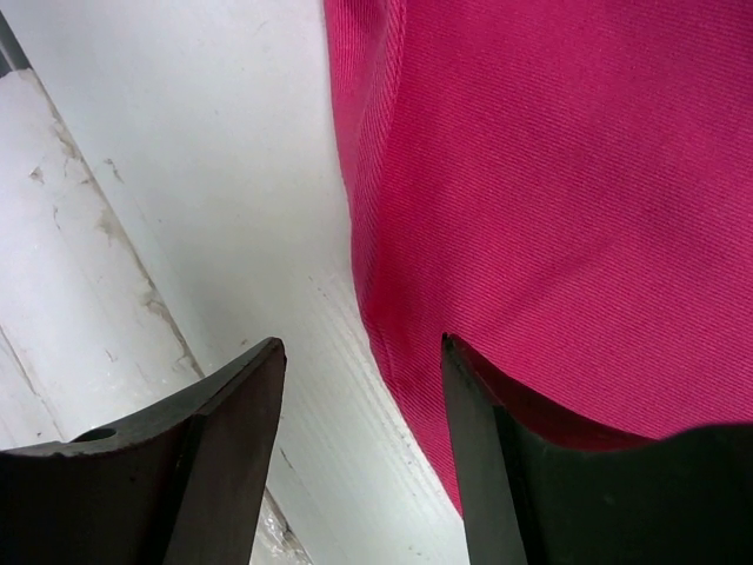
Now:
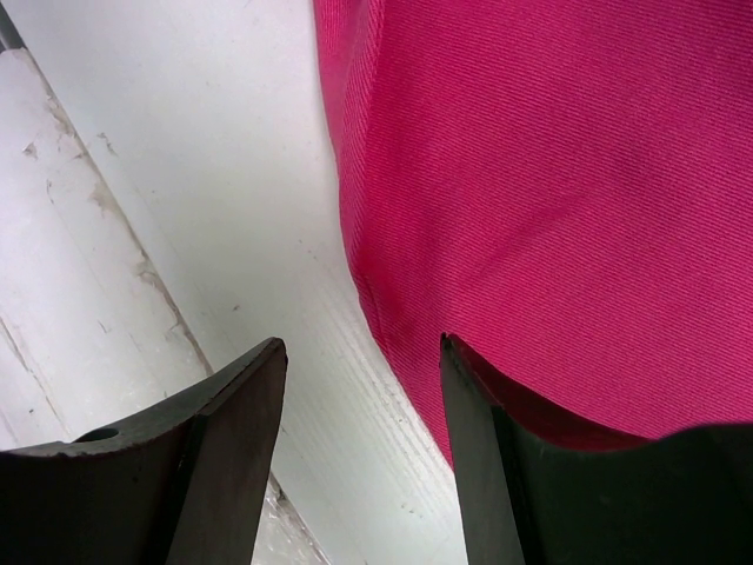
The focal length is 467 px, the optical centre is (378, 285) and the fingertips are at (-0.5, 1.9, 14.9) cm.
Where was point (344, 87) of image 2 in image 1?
[359, 125]
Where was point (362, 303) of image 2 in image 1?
[373, 346]
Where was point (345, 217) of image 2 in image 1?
[357, 258]
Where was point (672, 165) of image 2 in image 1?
[704, 218]
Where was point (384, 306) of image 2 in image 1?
[394, 352]
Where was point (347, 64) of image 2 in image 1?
[363, 102]
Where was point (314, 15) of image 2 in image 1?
[328, 47]
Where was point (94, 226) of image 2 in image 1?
[101, 254]
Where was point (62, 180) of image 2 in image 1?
[69, 206]
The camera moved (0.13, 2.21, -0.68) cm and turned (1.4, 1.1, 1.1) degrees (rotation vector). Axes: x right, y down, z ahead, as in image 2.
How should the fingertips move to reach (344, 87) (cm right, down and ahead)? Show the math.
In image 1: (359, 125)
Lens distortion: small
Without the rotation = (359, 125) rotated by (-1.4, -1.1, -1.1) degrees = (347, 138)
Shift in y = 138 − 87 = 51 px
Pixels from centre = 138 − 285 = -147 px
Depth = (focal length × move down − pixels from centre × move ahead) / shift = (467 × 2.21 − (-147) × (-0.68)) / 51 = (1032.07 − 99.96) / 51 = 932.11 / 51 = 18.3 cm
Right of the camera = (x − centre x) × depth / focal length = (344 − 378) × 18.3 / 467 = -1.3 cm
Down from the camera = (y − centre y) × depth / focal length = (87 − 285) × 18.3 / 467 = -7.8 cm
Offset = (right, down, depth) − fingertips = (-1.3, -7.8, 18.3) − (-0.5, 1.9, 14.9) = (-0.8, -9.7, 3.4) cm
Would the fingertips close on that exact spot? no
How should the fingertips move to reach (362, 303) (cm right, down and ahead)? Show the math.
In image 1: (373, 346)
Lens distortion: small
Without the rotation = (373, 346) rotated by (-1.4, -1.1, -1.1) degrees = (365, 358)
Shift in y = 358 − 303 = 55 px
Pixels from centre = 358 − 285 = 73 px
Depth = (focal length × move down − pixels from centre × move ahead) / shift = (467 × 2.21 − 73 × (-0.68)) / 55 = (1032.07 − (-49.64)) / 55 = 1081.71 / 55 = 19.7 cm
Right of the camera = (x − centre x) × depth / focal length = (362 − 378) × 19.7 / 467 = -0.7 cm
Down from the camera = (y − centre y) × depth / focal length = (303 − 285) × 19.7 / 467 = 0.8 cm
Offset = (right, down, depth) − fingertips = (-0.7, 0.8, 19.7) − (-0.5, 1.9, 14.9) = (-0.2, -1.1, 4.8) cm
Would the fingertips close on that exact spot? no
